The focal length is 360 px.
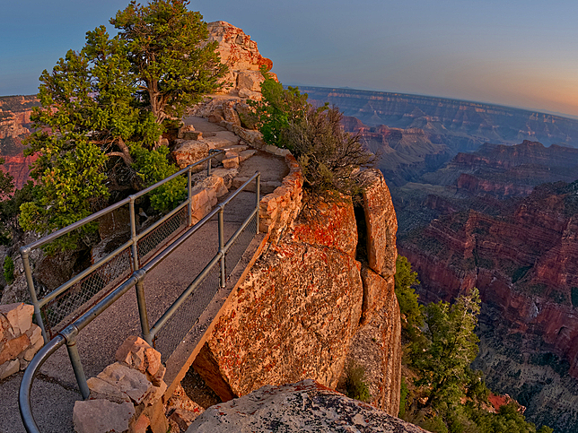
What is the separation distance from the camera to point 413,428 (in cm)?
310

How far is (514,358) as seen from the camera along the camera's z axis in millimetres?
48280

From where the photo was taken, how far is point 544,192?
67.4 meters

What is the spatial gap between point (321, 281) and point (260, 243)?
231 centimetres

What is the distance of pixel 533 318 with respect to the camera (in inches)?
2063

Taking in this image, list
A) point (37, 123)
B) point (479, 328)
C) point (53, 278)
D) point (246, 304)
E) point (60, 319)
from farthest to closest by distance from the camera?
1. point (479, 328)
2. point (53, 278)
3. point (37, 123)
4. point (246, 304)
5. point (60, 319)

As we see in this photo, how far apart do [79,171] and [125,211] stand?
7.86 ft

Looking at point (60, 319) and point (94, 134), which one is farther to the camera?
point (94, 134)

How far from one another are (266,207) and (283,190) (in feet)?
3.02

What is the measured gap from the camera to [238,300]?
577cm

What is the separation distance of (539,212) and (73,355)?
71761 millimetres

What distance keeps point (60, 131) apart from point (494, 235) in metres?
66.9

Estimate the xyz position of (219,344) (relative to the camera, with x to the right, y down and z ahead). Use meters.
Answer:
(-1.04, 1.88, 5.18)

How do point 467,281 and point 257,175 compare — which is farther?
point 467,281

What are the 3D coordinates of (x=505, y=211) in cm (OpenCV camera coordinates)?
(4006, -91, 7384)

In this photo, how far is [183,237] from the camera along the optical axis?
389 centimetres

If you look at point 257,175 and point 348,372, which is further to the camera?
point 348,372

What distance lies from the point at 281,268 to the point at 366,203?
6465mm

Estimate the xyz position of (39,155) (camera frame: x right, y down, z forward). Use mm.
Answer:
(-7507, -1839, 10082)

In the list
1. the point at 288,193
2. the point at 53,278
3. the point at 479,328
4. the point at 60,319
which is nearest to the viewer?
the point at 60,319

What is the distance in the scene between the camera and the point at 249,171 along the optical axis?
1044 cm

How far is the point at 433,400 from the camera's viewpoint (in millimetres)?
17011

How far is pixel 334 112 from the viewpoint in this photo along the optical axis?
13.0 metres
